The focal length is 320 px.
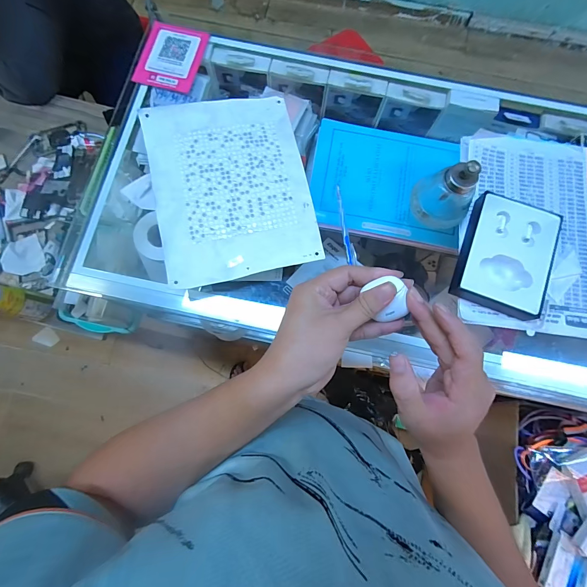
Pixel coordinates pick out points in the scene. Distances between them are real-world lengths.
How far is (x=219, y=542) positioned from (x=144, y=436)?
0.163 meters

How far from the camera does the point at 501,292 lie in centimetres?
42.1

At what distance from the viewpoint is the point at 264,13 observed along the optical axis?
1.825 m

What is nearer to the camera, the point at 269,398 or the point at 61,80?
the point at 269,398

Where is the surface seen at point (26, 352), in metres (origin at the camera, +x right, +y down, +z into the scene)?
(-1.162, 0.257, 1.387)

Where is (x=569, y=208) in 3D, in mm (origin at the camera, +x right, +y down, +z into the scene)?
(413, -127, 477)

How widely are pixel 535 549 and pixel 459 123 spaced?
989 millimetres

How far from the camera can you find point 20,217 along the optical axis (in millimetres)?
757

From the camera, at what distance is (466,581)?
8.37 inches

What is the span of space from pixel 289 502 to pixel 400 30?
245.1 cm

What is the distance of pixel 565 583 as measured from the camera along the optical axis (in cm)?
73.4

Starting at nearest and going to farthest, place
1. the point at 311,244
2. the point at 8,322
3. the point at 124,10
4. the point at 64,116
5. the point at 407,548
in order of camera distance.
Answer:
the point at 407,548, the point at 311,244, the point at 64,116, the point at 124,10, the point at 8,322

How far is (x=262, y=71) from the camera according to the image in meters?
0.546

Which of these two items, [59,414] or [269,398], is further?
[59,414]

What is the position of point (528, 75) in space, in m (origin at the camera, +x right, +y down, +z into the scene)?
(1.363, -1.267, 1.848)

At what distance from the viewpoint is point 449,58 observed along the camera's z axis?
1.883m

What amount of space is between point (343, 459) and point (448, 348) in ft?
0.479

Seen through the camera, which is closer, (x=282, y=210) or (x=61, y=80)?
(x=282, y=210)

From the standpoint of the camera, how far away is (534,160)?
19.39 inches

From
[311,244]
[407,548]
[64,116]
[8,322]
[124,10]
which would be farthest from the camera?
[8,322]

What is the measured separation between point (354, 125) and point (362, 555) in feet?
2.078

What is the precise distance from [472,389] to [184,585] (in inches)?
9.74

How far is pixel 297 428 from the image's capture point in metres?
0.344
